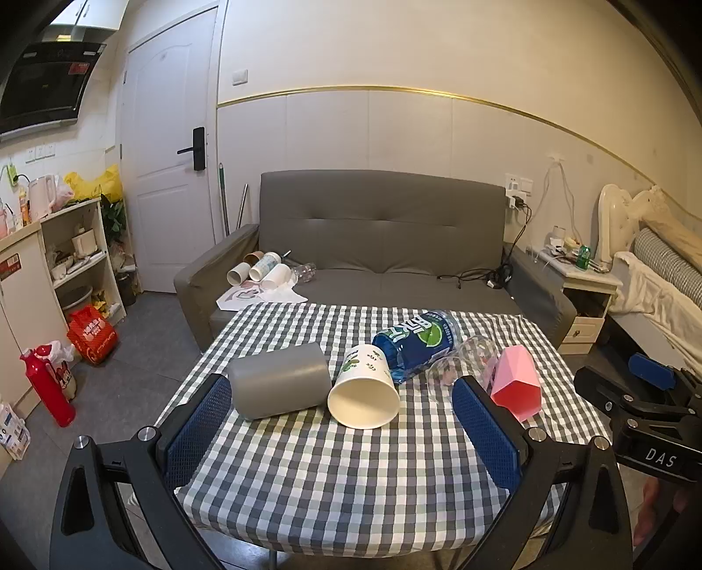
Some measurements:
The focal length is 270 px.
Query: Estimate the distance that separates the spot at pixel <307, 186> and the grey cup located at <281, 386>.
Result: 1.077 m
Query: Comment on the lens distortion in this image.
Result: The view is wide-angle, with visibly curved lines and dark corners.
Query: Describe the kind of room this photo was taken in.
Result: It is a lived-in indoor room with a sofa, a door, and a bed at the right edge.
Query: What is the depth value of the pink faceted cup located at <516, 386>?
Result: 0.240 m
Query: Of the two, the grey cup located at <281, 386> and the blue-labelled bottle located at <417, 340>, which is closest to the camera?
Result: the grey cup
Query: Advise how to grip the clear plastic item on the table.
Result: Gently, to avoid crushing it.
